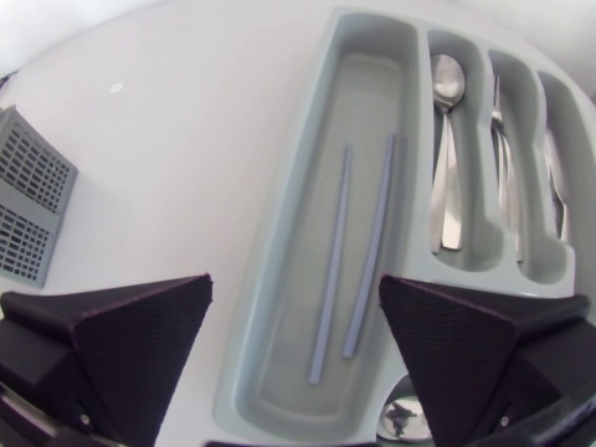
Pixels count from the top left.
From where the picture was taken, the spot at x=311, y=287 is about 187 millimeters away.
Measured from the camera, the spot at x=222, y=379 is 138 millimeters away.
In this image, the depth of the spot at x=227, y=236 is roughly 205 millimeters.
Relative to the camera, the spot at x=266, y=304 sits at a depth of 168 millimeters.
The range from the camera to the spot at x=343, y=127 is 230 millimeters.
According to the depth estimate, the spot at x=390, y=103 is 237 millimeters from the camera.
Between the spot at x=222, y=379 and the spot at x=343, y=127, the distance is 210 millimeters.
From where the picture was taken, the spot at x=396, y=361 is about 131 millimeters away.
